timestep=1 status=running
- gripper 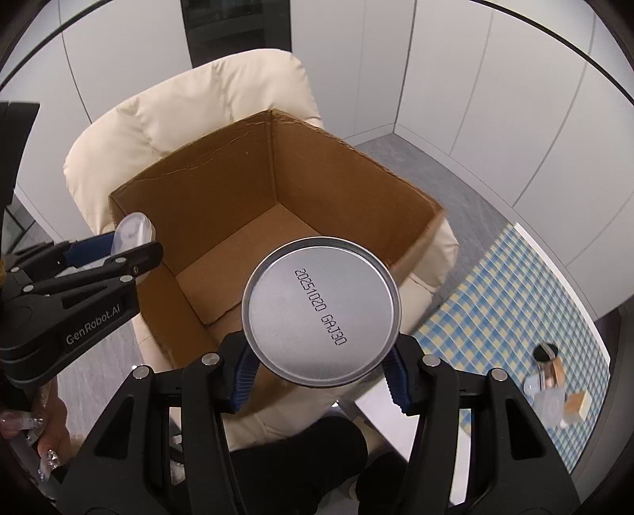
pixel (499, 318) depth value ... 32.3 cm
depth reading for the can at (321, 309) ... 8.1 cm
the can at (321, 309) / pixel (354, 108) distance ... 127.6 cm
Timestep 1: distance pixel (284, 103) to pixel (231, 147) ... 16.1 cm
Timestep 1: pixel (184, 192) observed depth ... 31.5 cm
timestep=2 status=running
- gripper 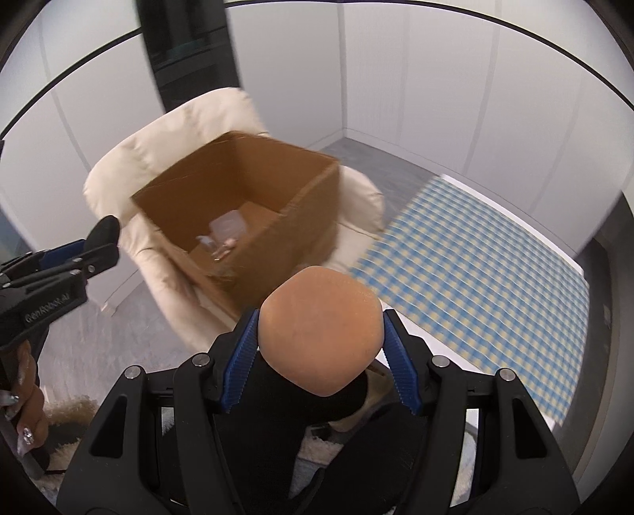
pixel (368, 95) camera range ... 128.1 cm
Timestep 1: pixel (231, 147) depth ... 32.7 cm
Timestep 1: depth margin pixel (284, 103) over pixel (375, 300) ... 31.9 cm
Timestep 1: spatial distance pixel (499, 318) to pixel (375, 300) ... 39.3 cm
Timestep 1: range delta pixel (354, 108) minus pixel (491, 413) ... 105.4 cm
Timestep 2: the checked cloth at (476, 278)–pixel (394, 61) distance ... 124.1 cm
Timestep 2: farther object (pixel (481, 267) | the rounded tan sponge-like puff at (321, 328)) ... pixel (481, 267)
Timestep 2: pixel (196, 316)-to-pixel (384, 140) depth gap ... 109.6 cm
